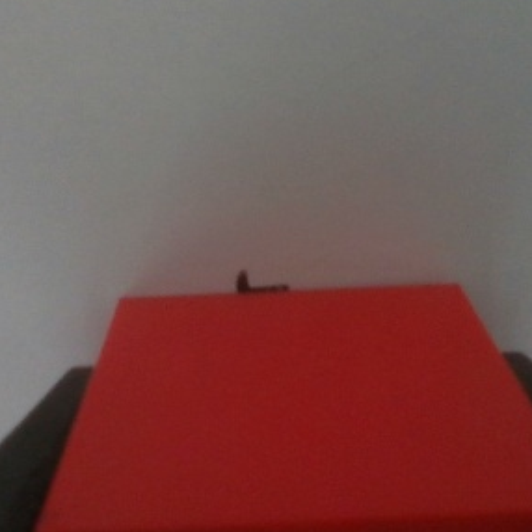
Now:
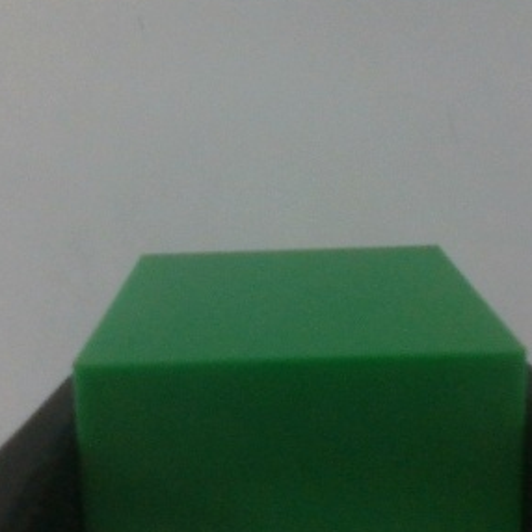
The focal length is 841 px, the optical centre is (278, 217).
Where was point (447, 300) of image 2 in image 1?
moved
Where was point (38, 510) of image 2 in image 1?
on the gripper
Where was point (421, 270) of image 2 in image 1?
moved
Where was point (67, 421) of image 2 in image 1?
on the gripper
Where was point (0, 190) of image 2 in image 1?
out of view
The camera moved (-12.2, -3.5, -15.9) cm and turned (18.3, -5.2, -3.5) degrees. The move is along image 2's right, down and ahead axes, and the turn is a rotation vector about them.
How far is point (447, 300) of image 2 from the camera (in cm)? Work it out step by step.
Match in image 1: it moved, so can't triangulate
Estimated depth ≈ 13.0 cm
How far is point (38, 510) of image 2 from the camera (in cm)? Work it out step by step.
Match in image 1: it moves with the camera, so can't triangulate
Estimated depth ≈ 8.6 cm
